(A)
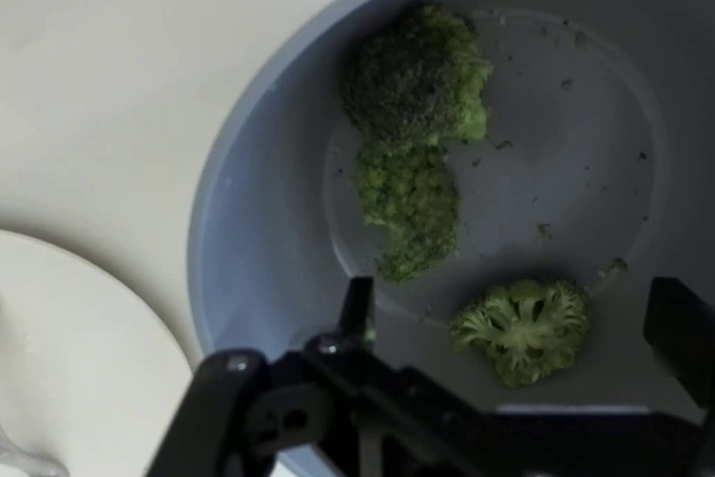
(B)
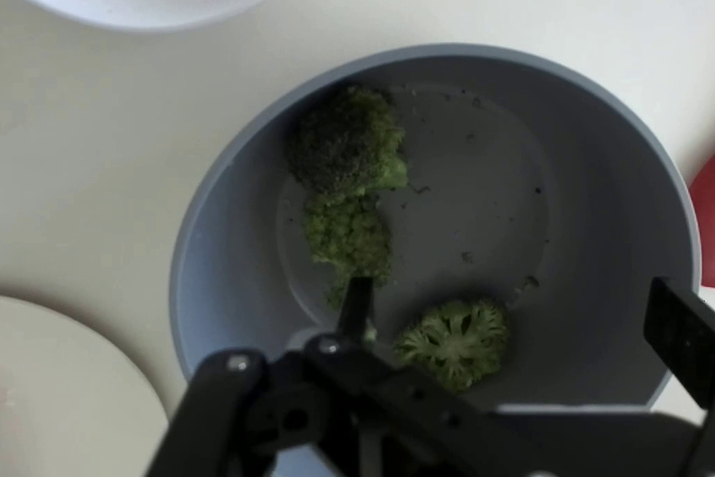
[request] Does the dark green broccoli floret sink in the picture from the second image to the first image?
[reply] Yes.
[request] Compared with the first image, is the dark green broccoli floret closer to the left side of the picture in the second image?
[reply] Yes.
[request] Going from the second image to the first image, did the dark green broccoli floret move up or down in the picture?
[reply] Down.
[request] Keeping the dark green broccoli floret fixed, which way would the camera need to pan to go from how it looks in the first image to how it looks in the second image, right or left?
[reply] Right.
